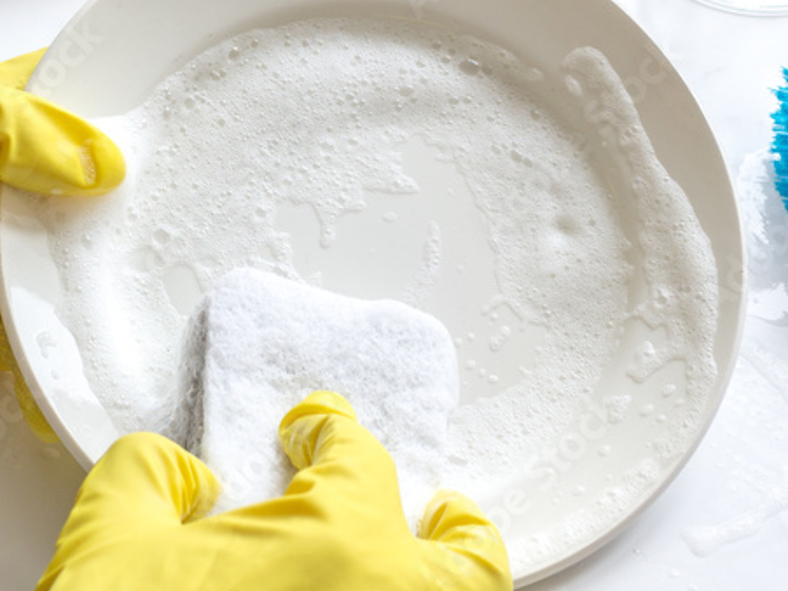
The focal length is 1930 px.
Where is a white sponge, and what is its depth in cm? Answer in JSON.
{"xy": [301, 361], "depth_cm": 55.0}
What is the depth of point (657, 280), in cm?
59.1
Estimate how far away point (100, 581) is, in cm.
49.6
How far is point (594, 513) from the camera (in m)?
0.55
